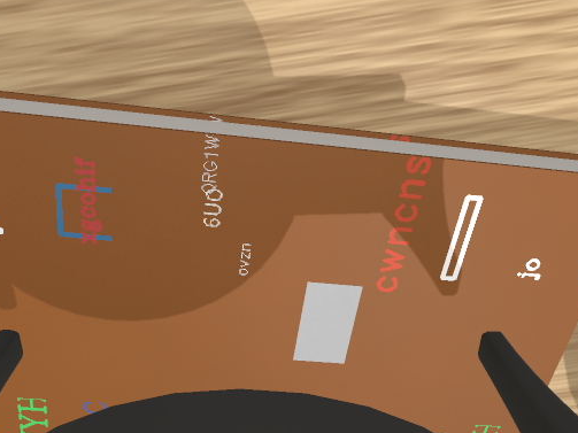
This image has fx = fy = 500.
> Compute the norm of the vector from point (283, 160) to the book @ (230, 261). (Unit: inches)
1.2 in
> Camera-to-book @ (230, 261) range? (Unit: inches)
4.9 in
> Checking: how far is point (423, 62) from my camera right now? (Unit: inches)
4.9 in
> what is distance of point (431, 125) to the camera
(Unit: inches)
5.2 in
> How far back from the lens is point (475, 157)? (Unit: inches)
5.0 in
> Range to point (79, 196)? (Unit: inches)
4.5 in
